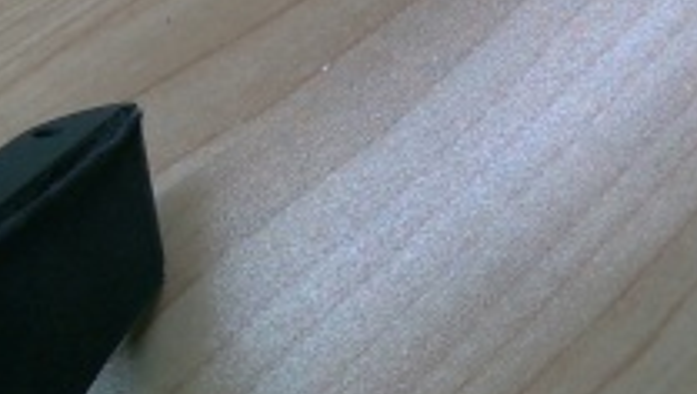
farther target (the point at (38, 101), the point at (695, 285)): The point at (38, 101)
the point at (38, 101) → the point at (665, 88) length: 93 mm
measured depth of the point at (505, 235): 99 mm
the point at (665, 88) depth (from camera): 101 mm
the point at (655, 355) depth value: 91 mm
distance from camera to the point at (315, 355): 98 mm
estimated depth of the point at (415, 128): 105 mm
